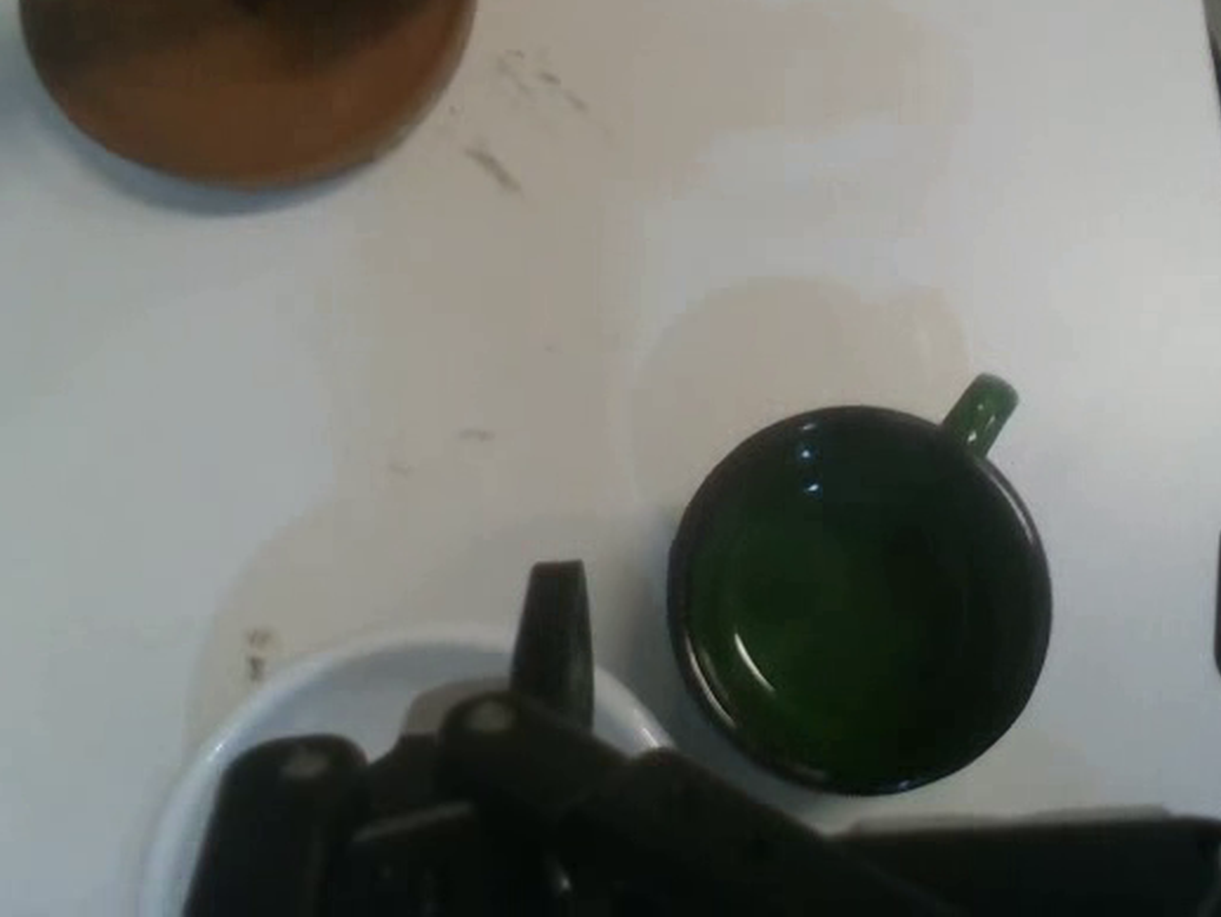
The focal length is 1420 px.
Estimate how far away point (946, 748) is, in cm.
33.3
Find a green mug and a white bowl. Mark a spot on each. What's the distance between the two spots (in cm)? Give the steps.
Green mug: pixel (861, 599), depth: about 40.5 cm
White bowl: pixel (354, 691), depth: about 38.5 cm
Difference across the image: about 14.1 cm
Depth difference = 40.5 - 38.5 = 2.0 cm
Total distance = sqrt(difference across the image^2 + depth difference^2) = sqrt(14.1^2 + 2.0^2) = 14.2 cm
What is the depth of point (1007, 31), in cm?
46.2
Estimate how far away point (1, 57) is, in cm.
48.8
